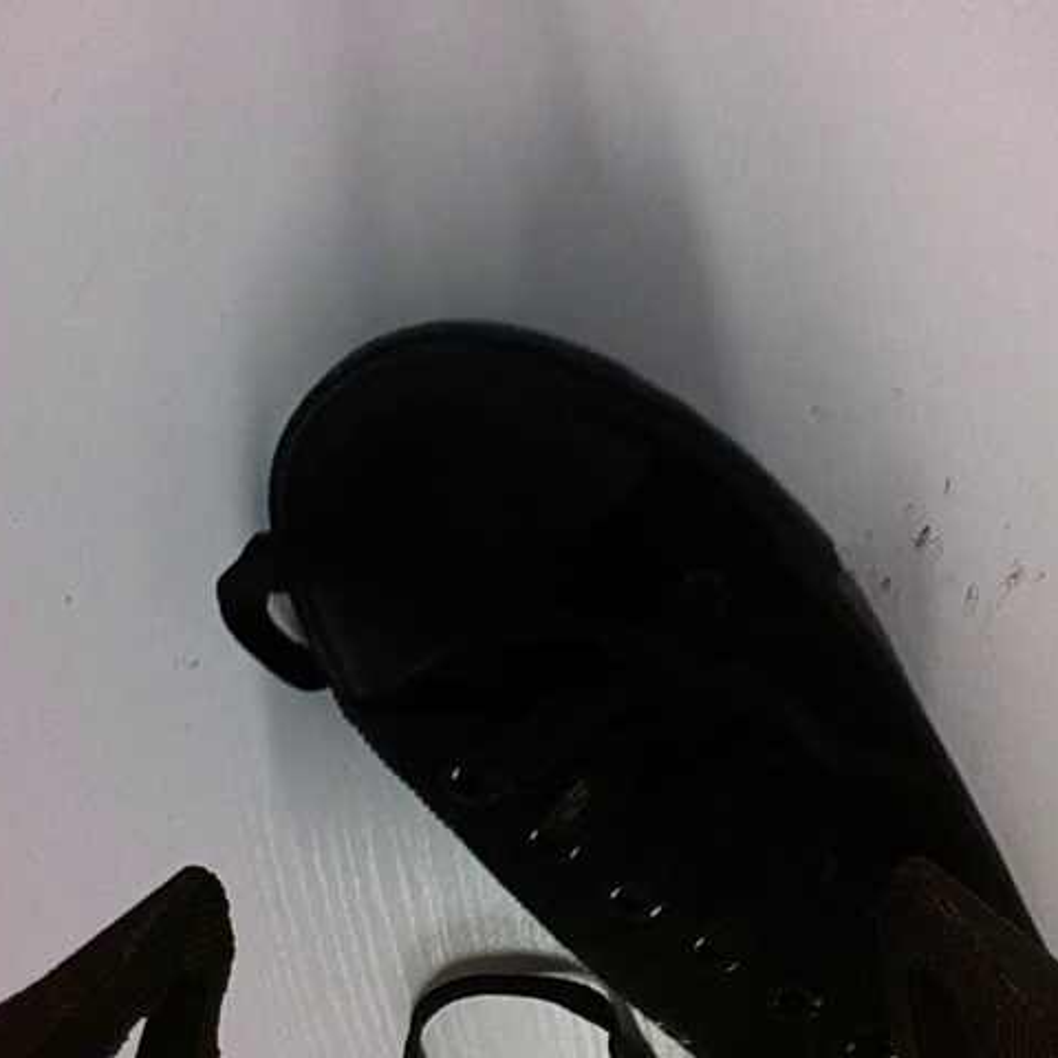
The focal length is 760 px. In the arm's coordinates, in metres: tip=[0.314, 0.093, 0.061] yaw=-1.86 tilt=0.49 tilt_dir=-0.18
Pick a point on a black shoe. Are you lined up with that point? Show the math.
Black shoe: pixel (620, 662)
Where the gripper would land: (580, 834)
Gap right in the image: about 0.006 m
Gap up in the image: about 0.031 m
Image right, in the arm's axes = (cos(yaw), sin(yaw)) = (cos(-1.86), sin(-1.86)) = (-0.285, -0.958)
Image up, in the arm's axes = (-sin(yaw), cos(yaw)) = (0.958, -0.285)
Move = gap right * image right + gap up * image up = 0.006 * (-0.285, -0.958) + 0.031 * (0.958, -0.285) = (0.028, -0.015) m
Goal = tip + move = (0.314, 0.093) + (0.028, -0.015) = (0.342, 0.078) m
Distance to move = sqrt(0.028^2 + (-0.015)^2) = 0.032 m
Lined up (within 0.02 m)? 0.032 >= 0.02, so no
